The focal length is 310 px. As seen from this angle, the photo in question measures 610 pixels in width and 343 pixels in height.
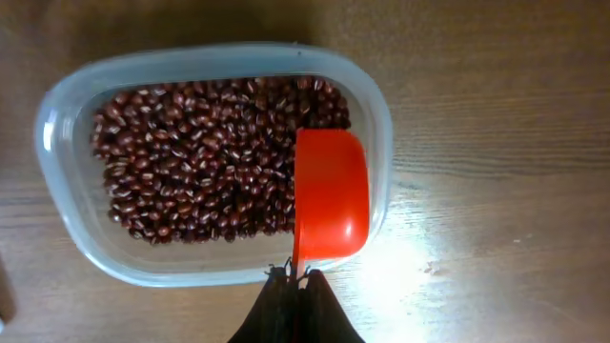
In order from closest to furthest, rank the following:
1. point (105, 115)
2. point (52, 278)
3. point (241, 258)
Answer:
point (105, 115), point (241, 258), point (52, 278)

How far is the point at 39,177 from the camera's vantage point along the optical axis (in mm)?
215

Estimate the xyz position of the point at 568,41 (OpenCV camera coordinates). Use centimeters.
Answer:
(18.2, -8.9, 21.0)

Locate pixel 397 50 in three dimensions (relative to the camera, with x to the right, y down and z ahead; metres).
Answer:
(0.063, -0.080, 0.203)

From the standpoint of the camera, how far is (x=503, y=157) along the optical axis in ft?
0.786

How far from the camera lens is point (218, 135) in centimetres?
16.6

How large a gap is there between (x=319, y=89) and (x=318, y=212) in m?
0.079

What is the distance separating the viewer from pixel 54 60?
0.188 metres

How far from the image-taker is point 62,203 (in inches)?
5.66

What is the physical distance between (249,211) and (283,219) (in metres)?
0.021

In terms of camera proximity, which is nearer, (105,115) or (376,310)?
(105,115)

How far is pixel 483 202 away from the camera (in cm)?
25.4

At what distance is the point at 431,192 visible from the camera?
24.6 centimetres

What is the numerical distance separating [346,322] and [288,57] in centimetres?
10.4

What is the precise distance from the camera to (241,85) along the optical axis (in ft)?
0.528

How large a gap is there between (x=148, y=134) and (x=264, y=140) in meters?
0.060

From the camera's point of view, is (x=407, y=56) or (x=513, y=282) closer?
(x=407, y=56)

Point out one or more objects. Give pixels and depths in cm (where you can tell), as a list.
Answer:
- clear plastic tub [57,113]
- reddish-brown beans [199,163]: 16.9 cm
- red scoop [332,194]: 11.5 cm
